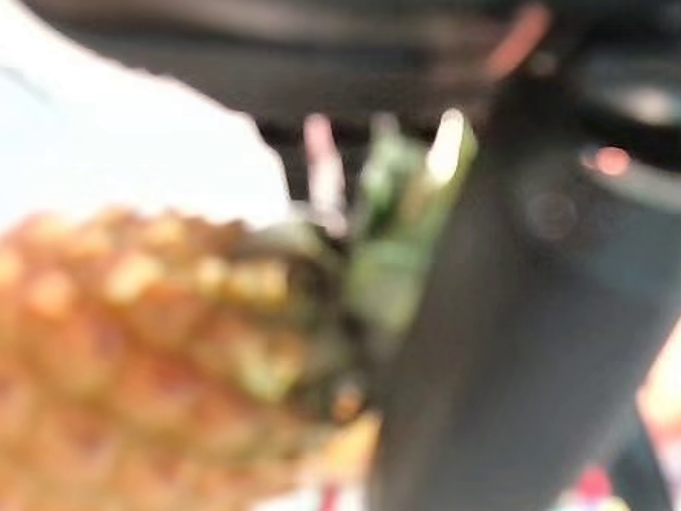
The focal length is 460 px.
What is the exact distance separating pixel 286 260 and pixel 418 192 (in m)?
0.034

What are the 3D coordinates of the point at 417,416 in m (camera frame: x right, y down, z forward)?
(0.010, 0.022, 0.062)

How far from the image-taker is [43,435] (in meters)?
0.089

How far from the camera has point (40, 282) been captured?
0.314 ft

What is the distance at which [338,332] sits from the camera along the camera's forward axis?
0.105m

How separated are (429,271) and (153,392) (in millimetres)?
62

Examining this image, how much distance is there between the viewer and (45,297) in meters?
0.094

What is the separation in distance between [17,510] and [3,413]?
0.018 m

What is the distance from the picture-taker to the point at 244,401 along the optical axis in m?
0.098

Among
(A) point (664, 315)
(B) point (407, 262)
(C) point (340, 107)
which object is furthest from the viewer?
(B) point (407, 262)

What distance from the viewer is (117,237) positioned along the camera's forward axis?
0.344 ft

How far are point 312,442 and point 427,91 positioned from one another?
0.261 feet

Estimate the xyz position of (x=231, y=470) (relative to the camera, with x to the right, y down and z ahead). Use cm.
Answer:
(-2.3, 4.5, 10.1)

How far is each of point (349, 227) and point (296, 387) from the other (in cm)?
3.8

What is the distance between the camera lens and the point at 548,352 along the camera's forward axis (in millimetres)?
49

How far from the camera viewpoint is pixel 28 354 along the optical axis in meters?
0.091

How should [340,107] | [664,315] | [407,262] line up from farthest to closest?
[407,262] → [340,107] → [664,315]

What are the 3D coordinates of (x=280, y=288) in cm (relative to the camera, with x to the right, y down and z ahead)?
(-1.3, 0.7, 10.3)

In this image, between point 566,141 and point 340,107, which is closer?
point 566,141

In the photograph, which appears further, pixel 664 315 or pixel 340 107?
pixel 340 107

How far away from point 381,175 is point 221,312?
0.150ft

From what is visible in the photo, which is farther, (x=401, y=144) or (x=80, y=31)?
(x=401, y=144)

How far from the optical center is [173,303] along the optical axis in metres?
0.097
